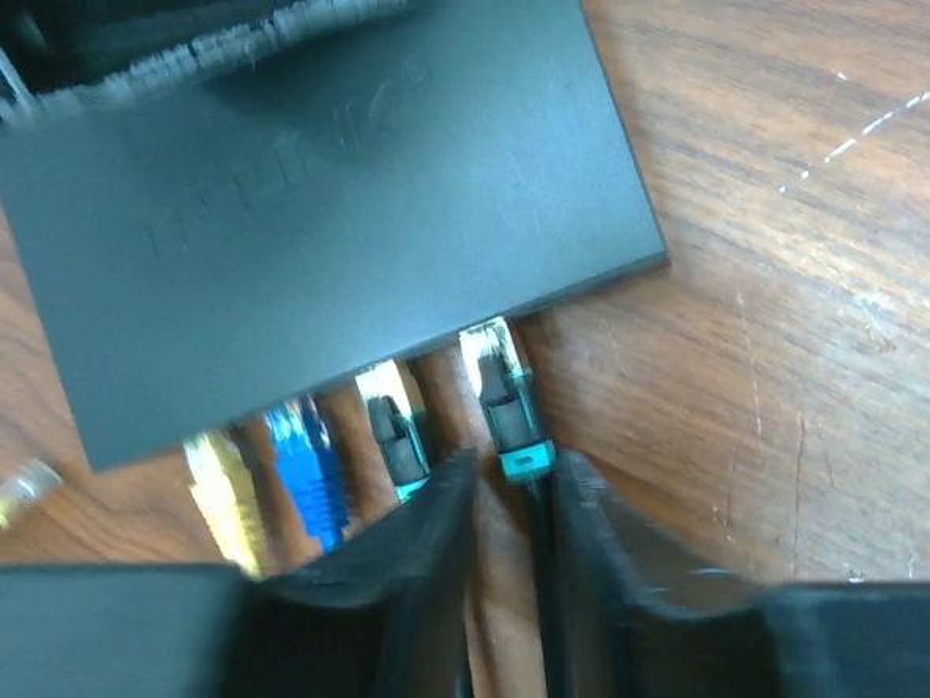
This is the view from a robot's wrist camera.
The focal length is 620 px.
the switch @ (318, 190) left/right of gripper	left
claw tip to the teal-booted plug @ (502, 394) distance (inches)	0.9
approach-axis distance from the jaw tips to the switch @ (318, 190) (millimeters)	38
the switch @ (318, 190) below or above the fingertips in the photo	above
